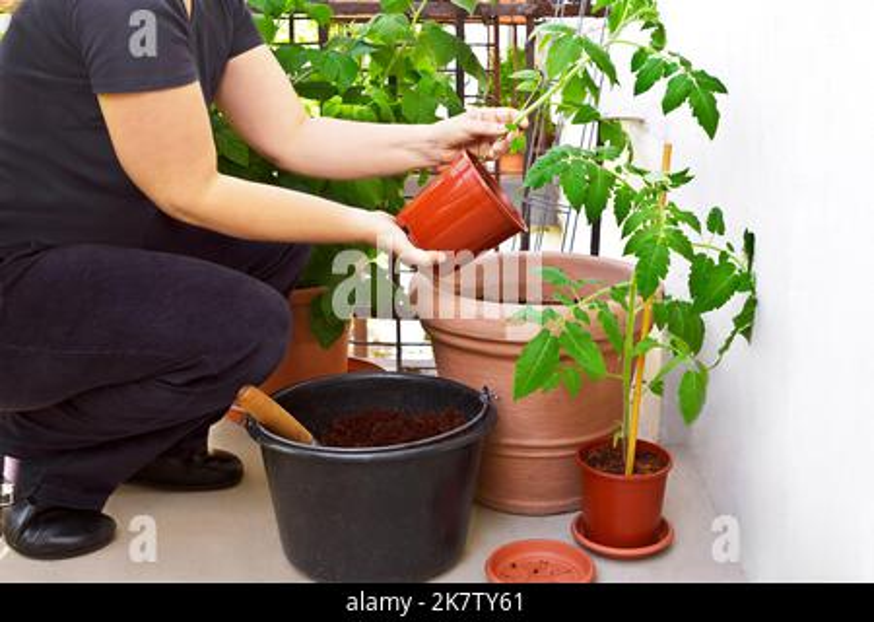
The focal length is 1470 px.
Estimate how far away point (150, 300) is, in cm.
192.0
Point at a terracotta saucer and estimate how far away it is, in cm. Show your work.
Pixel: (538, 564)
Edge pixels: (486, 562), (593, 564)
Span in pixels = sqrt((593 - 486)^2 + (564 - 562)^2) = 107 px
Actual span ≈ 14.6 cm
Distance from the camera = focal length * actual span / span in pixels = 1470 * 14.6 / 107 = 200.6 cm
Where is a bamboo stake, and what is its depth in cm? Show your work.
Pixel: (641, 360)
Edge pixels: (626, 473), (669, 142)
Span in pixels = sqrt((669 - 626)^2 + (473 - 142)^2) = 334 px
Actual span ≈ 45.8 cm
Distance from the camera = focal length * actual span / span in pixels = 1470 * 45.8 / 334 = 201.6 cm
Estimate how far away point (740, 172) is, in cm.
198.0
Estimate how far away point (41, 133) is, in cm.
188.2
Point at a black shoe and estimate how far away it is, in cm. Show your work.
Pixel: (193, 471)
Edge pixels: (129, 481), (241, 467)
Span in pixels = sqrt((241 - 129)^2 + (481 - 467)^2) = 113 px
Actual span ≈ 17.3 cm
Distance from the camera = focal length * actual span / span in pixels = 1470 * 17.3 / 113 = 225.1 cm
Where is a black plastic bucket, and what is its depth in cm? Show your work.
Pixel: (377, 481)
Edge pixels: (280, 535), (494, 411)
Span in pixels = sqrt((494 - 280)^2 + (535 - 411)^2) = 247 px
Actual span ≈ 32.6 cm
Distance from the camera = focal length * actual span / span in pixels = 1470 * 32.6 / 247 = 194.0 cm
